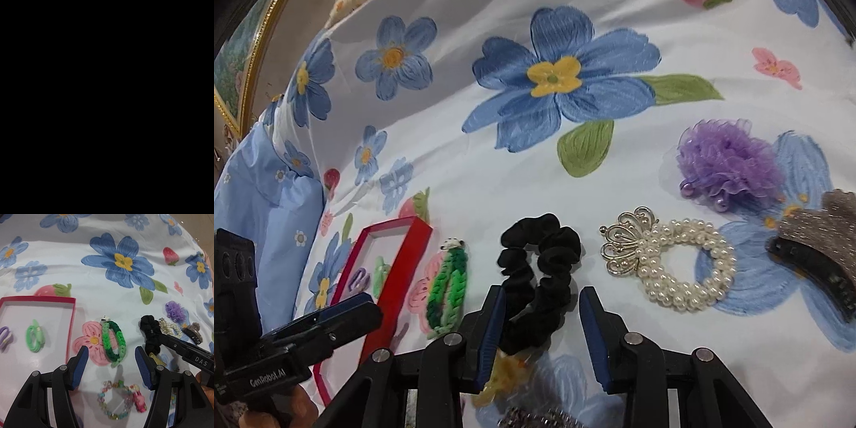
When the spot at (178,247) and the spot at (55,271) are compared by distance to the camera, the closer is the spot at (55,271).
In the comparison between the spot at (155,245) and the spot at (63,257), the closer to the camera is the spot at (63,257).
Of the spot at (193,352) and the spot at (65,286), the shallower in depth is the spot at (193,352).
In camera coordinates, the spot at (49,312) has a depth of 18 cm.
